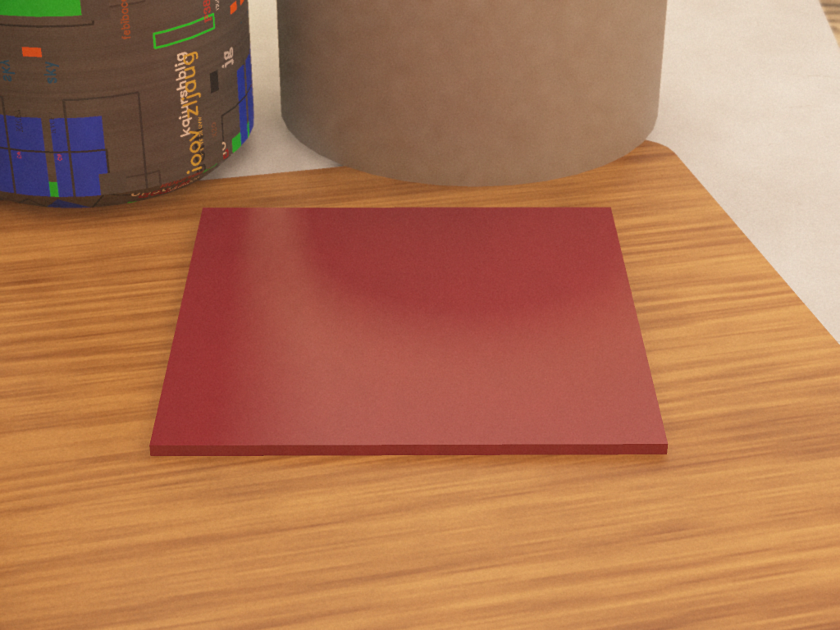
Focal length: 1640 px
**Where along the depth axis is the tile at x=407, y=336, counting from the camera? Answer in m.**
Measured from the camera, the tile at x=407, y=336 is 0.334 m away.

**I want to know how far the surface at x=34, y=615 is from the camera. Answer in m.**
The surface at x=34, y=615 has a depth from the camera of 0.265 m.

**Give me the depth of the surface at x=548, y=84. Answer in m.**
Looking through the camera, the surface at x=548, y=84 is about 0.388 m away.

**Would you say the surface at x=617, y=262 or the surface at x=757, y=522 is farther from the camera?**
As for the surface at x=617, y=262 and the surface at x=757, y=522, the farther away is the surface at x=617, y=262.

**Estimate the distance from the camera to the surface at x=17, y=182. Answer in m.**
The surface at x=17, y=182 lies at roughly 0.379 m from the camera.

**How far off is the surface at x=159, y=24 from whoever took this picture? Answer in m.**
The depth of the surface at x=159, y=24 is 0.366 m.

